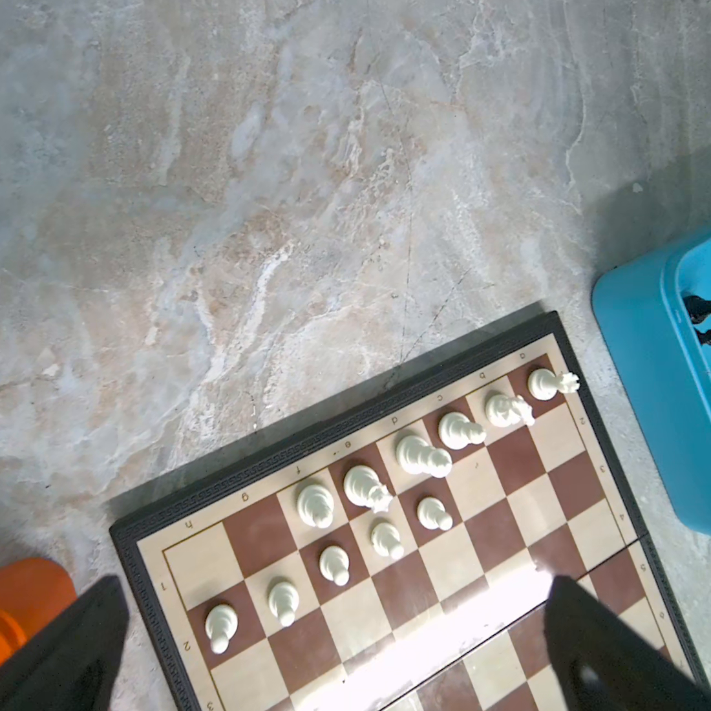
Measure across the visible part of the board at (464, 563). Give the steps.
Physical size ≈ 28.9 cm
Opposite edges: (169, 683), (631, 496)
Size in pixels = √((631 − 169)² + (683 − 496)²) = 498 px
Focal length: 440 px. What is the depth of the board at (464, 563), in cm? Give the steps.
Distance from the camera = focal length × physical size ÷ size in pixels = 440 × 28.9 ÷ 498 = 25.5 cm
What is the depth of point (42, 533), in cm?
23.0
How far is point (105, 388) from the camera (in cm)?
24.2
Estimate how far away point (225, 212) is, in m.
0.263
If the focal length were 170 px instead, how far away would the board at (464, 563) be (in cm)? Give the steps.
Distance from the camera = focal length × physical size ÷ size in pixels = 170 × 28.9 ÷ 498 = 9.9 cm
